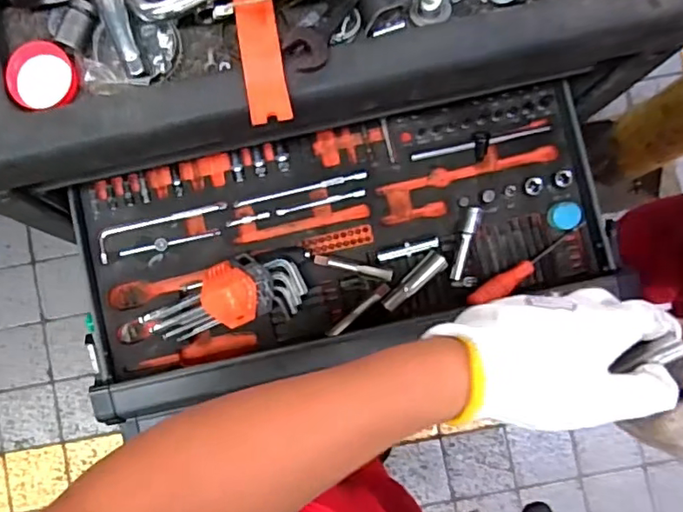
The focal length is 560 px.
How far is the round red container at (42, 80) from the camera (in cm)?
45.8
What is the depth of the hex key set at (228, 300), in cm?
59.2
